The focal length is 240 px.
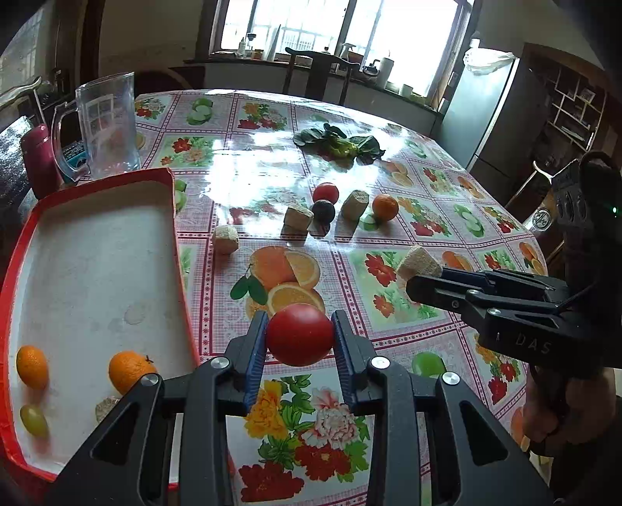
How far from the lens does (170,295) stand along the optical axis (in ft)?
0.56

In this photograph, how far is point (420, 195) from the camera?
0.39 meters

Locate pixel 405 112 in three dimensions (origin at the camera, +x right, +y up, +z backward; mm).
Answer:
(792, 1065, -1428)

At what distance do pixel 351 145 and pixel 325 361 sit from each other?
35.0cm

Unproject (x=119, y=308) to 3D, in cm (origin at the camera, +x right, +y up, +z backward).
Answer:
(-14.5, -4.3, -15.1)

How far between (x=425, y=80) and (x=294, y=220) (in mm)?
1975

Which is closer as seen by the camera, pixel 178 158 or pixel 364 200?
pixel 364 200

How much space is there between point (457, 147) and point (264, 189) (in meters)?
1.66

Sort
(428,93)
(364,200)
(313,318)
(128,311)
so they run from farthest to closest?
1. (428,93)
2. (364,200)
3. (128,311)
4. (313,318)

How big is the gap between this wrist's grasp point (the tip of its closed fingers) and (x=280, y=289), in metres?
0.07

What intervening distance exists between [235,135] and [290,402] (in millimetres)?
396

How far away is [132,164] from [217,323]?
256mm

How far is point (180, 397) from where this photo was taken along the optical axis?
63 mm

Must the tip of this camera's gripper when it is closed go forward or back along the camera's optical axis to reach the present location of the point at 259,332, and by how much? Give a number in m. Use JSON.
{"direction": "back", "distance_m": 0.029}

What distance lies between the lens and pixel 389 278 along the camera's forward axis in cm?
23.9

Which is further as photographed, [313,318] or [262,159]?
[262,159]

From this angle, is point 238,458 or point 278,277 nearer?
point 238,458

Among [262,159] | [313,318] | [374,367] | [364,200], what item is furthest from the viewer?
[262,159]

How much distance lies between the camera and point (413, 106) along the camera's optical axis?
1389mm

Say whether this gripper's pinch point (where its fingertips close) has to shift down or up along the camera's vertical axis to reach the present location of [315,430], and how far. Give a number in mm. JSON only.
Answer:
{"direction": "down", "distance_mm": 83}

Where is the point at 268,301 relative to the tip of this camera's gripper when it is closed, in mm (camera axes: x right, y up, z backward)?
(-25, -2, -62)

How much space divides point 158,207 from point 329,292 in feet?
0.67

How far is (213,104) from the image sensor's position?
38.3cm

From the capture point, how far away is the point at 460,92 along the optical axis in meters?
1.17

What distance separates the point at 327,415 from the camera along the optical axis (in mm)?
139

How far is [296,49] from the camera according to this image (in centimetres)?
108.7

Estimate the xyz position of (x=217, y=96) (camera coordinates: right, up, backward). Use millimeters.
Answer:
(-168, 327, -393)
